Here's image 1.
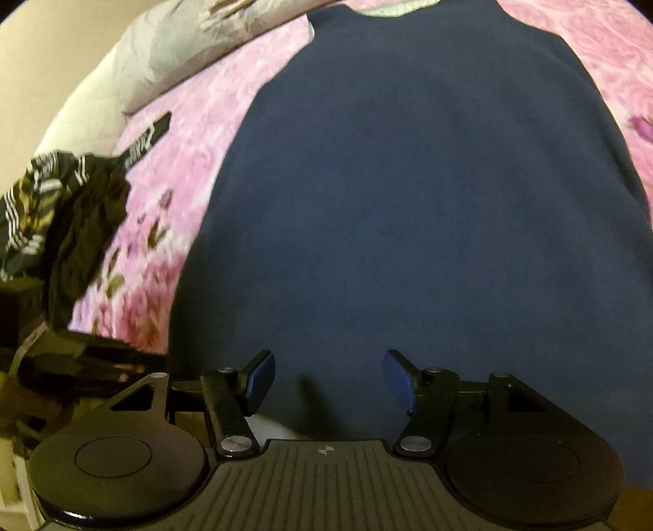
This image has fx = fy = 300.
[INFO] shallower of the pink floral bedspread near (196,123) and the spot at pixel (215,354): the spot at pixel (215,354)
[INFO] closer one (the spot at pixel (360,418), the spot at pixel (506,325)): the spot at pixel (506,325)
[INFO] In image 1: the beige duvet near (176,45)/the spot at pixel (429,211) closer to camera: the spot at pixel (429,211)
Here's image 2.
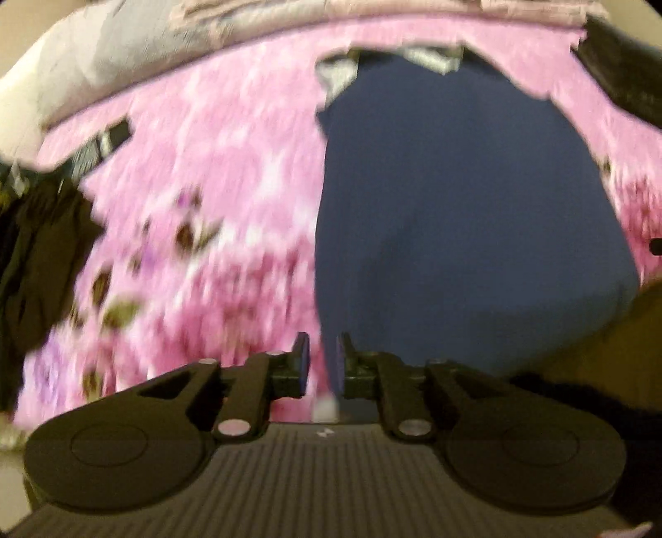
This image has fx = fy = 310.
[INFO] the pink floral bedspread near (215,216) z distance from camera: 36.1 cm
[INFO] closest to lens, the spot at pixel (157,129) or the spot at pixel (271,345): the spot at pixel (271,345)
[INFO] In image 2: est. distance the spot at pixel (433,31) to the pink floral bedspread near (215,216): 64.4 cm
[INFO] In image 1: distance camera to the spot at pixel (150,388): 7.5 cm
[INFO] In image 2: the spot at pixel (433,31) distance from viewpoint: 52.8 cm
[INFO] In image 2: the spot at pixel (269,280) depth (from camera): 31.8 cm
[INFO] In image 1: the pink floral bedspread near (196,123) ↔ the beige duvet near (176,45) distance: 35.0 cm
